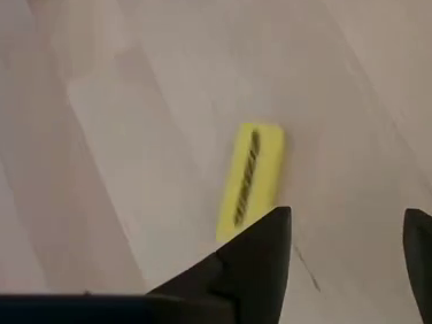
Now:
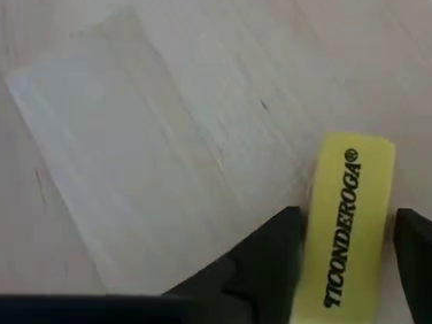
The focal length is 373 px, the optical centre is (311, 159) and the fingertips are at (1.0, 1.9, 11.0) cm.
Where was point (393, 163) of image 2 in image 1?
[283, 142]
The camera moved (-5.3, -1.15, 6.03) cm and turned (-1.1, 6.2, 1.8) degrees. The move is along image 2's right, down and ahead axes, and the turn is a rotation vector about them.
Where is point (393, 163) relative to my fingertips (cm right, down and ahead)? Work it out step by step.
Same point in image 1: (283, 142)
Lens distortion: small
With the camera's turn undone = (283, 142) rotated by (1.1, -6.2, -1.8) degrees = (241, 136)
Disparity in x = 241 - 393 = -152 px
Pixels from centre = 241 - 311 = -70 px
Depth = (focal length * move right - pixels from centre * move ahead) / disparity = (373 * (-5.3) - (-70) * 6.03) / (-152) = (-1976.9 - (-422.1)) / (-152) = -1554.8 / (-152) = 10.2 cm
Right of the camera = (x - centre x) * depth / focal length = (393 - 311) * 10.2 / 373 = 2.2 cm
Down from the camera = (y - centre y) * depth / focal length = (163 - 159) * 10.2 / 373 = 0.1 cm
From the fingertips = (right, down, depth) - fingertips = (2.2, 0.1, 10.2) - (1.0, 1.9, 11.0) = (1.2, -1.8, -0.8) cm
Between the fingers? no
